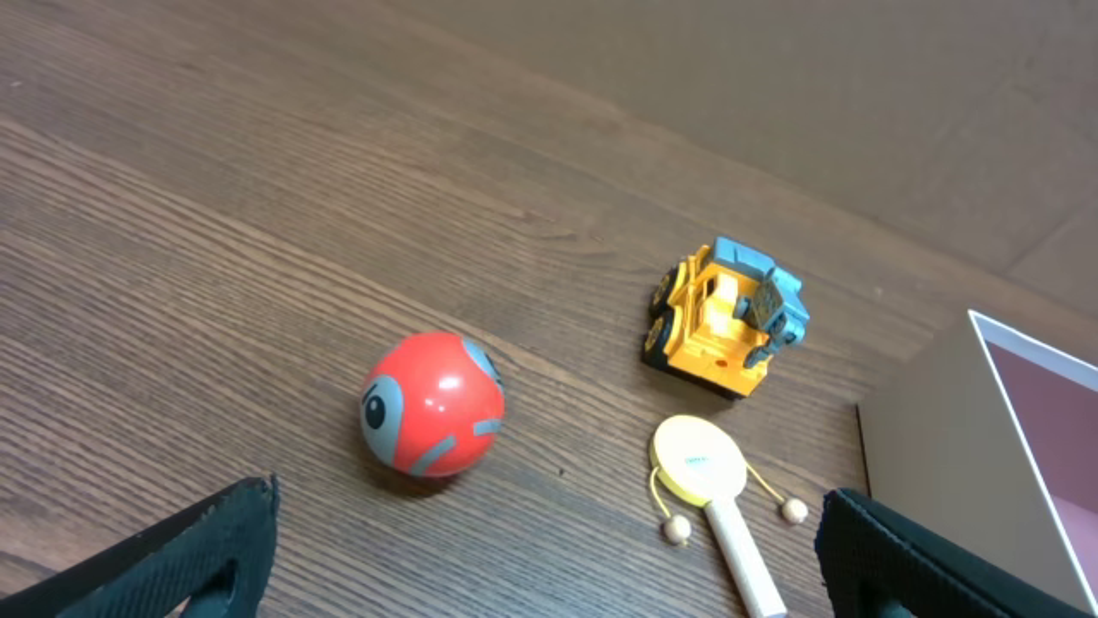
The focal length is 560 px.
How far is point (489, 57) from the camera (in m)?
0.564
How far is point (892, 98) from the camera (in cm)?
50.5
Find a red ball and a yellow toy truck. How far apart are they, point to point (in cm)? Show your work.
Red ball: pixel (433, 393), depth ≈ 20.7 cm
Yellow toy truck: pixel (726, 309), depth ≈ 29.5 cm
Offset across the image ≈ 14.0 cm
Depth offset = 29.5 − 20.7 = 8.8 cm
Straight-line distance = √(offset across the image² + depth offset²) = √(14.0² + 8.8²) = 16.5 cm
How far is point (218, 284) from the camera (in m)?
0.278
